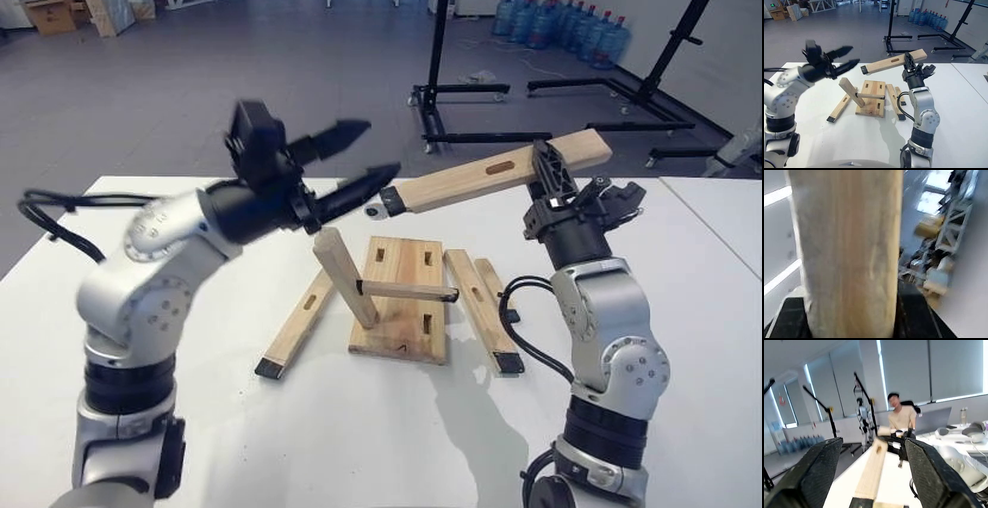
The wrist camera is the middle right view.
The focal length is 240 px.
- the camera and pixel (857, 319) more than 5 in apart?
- No.
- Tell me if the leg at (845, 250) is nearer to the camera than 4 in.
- Yes.
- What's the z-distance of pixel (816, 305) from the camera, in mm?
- 63 mm.
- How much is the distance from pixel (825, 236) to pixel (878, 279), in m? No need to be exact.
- 0.02 m.
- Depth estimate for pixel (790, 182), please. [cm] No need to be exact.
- 6 cm.
